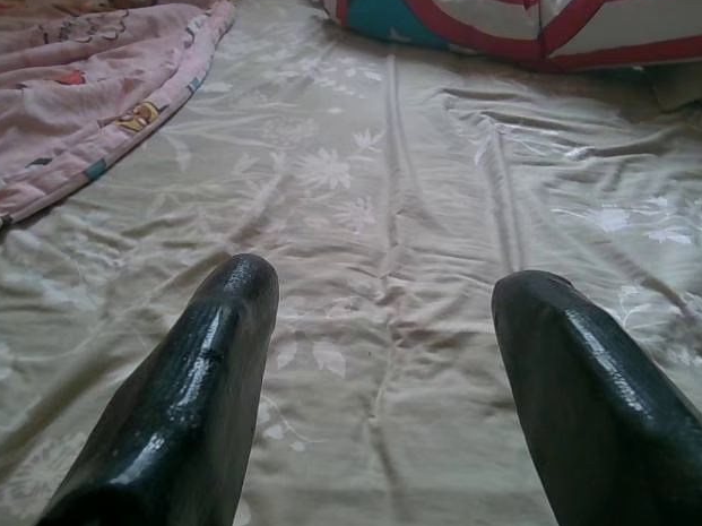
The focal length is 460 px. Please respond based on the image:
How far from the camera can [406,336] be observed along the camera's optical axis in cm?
43.8

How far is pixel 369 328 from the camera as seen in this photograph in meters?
0.44

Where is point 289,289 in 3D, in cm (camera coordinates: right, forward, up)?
(-6.4, 47.4, -2.7)

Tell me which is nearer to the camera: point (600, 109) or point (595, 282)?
point (595, 282)

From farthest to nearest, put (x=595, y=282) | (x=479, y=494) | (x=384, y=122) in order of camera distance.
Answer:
(x=384, y=122) → (x=595, y=282) → (x=479, y=494)

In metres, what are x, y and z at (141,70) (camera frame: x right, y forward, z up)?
(-0.349, 0.749, 0.320)

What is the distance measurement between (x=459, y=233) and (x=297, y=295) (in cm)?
21.4

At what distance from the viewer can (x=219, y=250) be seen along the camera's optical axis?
0.50 meters

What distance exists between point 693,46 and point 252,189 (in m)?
0.74

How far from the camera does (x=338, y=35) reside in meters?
0.96

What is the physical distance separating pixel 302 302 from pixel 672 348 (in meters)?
0.36

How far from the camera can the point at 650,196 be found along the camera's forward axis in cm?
62.2

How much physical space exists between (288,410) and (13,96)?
0.58 m

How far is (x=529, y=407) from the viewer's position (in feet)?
0.28

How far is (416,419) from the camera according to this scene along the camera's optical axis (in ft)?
1.25

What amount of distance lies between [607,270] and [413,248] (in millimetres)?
220

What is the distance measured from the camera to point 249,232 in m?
0.53

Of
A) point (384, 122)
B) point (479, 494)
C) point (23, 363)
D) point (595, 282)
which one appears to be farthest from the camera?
point (384, 122)

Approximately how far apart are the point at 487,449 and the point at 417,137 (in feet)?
1.57

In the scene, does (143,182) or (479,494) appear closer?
(479,494)

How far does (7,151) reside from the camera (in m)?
0.57

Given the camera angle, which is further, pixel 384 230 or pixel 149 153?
pixel 149 153

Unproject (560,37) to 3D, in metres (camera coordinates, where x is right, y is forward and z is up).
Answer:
(0.376, 0.806, 0.405)
